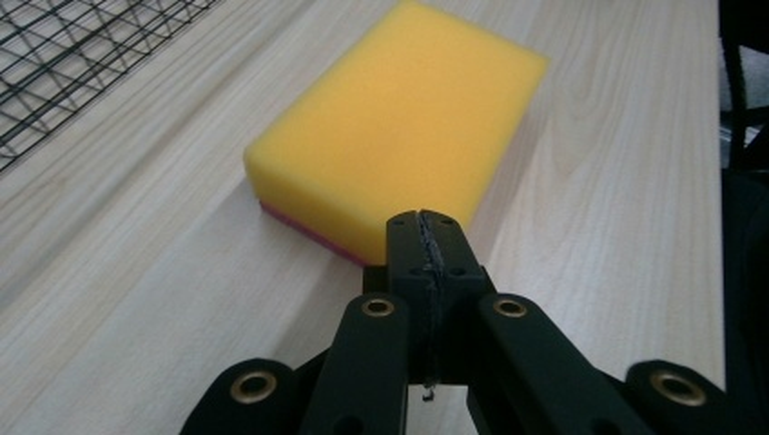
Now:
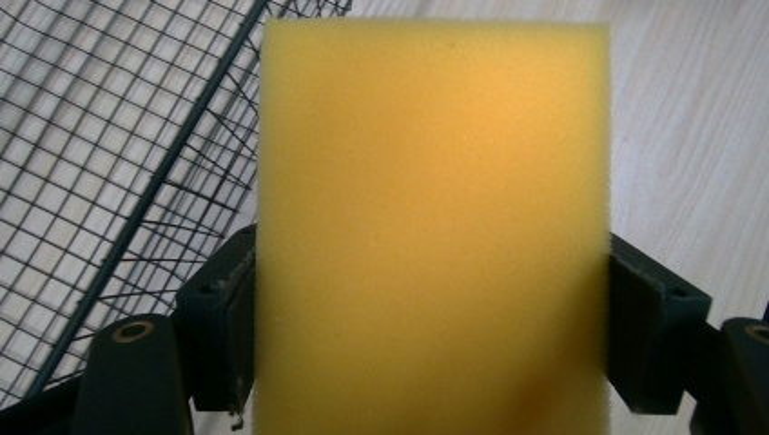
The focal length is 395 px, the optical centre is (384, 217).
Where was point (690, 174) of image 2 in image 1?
[606, 101]
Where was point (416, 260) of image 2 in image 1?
out of view
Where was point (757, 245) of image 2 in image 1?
[689, 163]
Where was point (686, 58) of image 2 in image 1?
[579, 23]
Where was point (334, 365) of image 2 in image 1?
out of view
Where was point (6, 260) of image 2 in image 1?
out of view
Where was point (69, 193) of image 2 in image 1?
out of view
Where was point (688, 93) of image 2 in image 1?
[587, 44]
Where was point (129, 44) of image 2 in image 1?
out of view
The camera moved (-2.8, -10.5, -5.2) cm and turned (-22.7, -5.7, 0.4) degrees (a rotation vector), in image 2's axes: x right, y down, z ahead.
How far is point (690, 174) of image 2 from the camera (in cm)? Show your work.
Match in image 1: (606, 101)
Lens distortion: small
Corrected for the turn = (606, 101) rotated by (22.7, 5.7, -0.4) degrees = (725, -125)
Shift in y = -125 - 174 = -299 px
Pixels from centre = -125 - 217 = -342 px
Depth = (focal length * move down - pixels from centre * move ahead) / shift = (395 * (-10.5) - (-342) * (-5.2)) / (-299) = (-4147.5 - 1778.4) / (-299) = -5925.9 / (-299) = 19.8 cm
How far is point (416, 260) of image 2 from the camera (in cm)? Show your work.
Match in image 1: out of view, so can't triangulate
Estimated depth ≈ 7.2 cm
